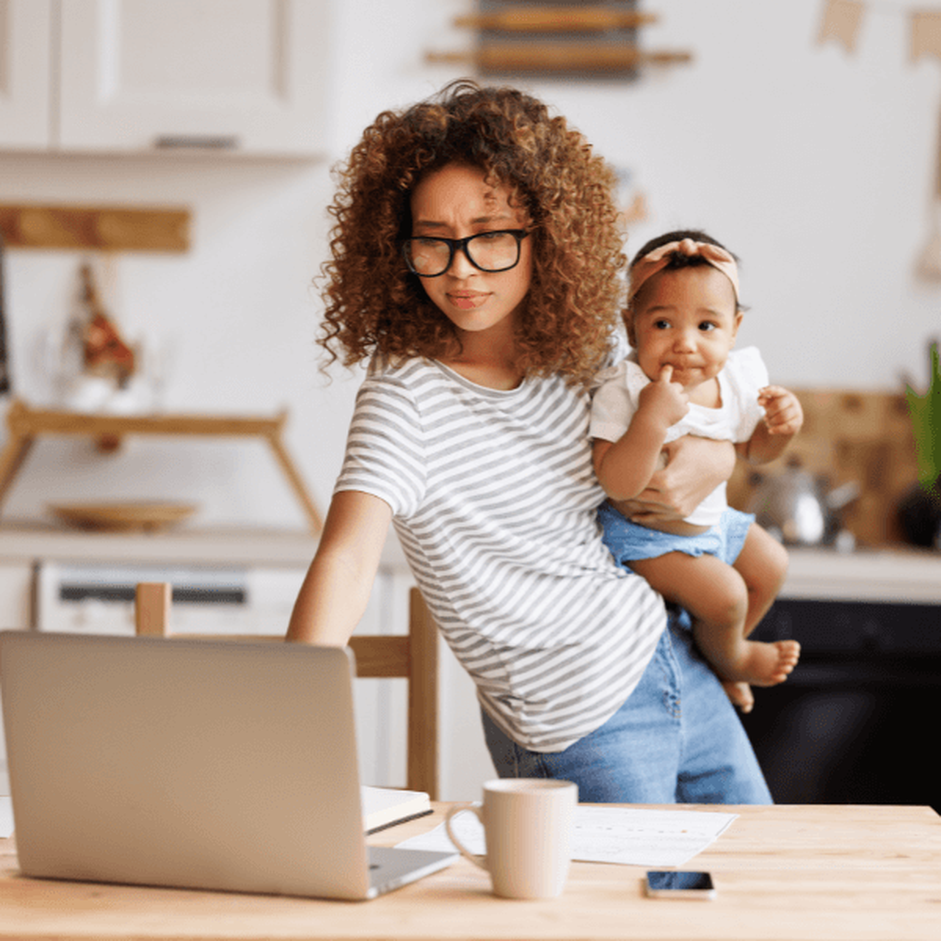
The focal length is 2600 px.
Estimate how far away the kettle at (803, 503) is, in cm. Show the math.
Opposite edges: (751, 497), (857, 497)
True span across the view ≈ 21.3 cm
Span in the image = 857 - 751 = 106 px
Distance = focal length × true span / span in the image = 2600 × 21.3 / 106 = 522.5 cm
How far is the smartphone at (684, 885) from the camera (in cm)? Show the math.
Opposite edges: (644, 884), (714, 885)
True span across the view ≈ 7.5 cm
Span in the image = √((714 - 644)² + (885 - 884)²) = 70 px
Distance = focal length × true span / span in the image = 2600 × 7.5 / 70 = 278.6 cm
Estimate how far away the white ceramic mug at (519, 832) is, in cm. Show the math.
Opposite edges: (445, 825), (573, 825)
True span across the view ≈ 13.6 cm
Span in the image = 573 - 445 = 128 px
Distance = focal length × true span / span in the image = 2600 × 13.6 / 128 = 276.2 cm
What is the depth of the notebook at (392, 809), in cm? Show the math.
Opposite edges: (362, 809), (432, 810)
True span across the view ≈ 8.1 cm
Span in the image = √((432 - 362)² + (810 - 809)²) = 70 px
Distance = focal length × true span / span in the image = 2600 × 8.1 / 70 = 300.9 cm
